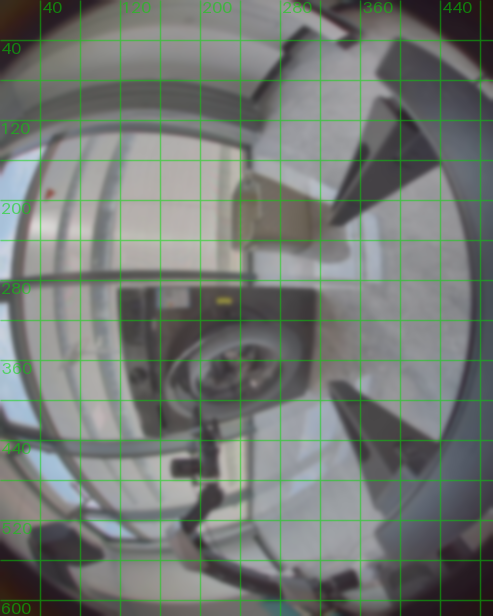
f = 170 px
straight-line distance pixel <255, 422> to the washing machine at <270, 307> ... 1.376 meters.
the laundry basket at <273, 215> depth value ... 0.688 meters.
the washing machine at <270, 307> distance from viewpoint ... 0.672 meters.
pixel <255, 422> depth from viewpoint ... 1.451 meters.
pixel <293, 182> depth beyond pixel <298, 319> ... 0.118 meters.
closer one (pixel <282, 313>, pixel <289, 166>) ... Pixel <282, 313>.
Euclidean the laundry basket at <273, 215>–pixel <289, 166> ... 0.574 meters.
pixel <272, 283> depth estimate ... 1.143 meters.
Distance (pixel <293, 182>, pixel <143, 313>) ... 1.078 meters.
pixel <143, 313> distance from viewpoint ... 0.466 meters.
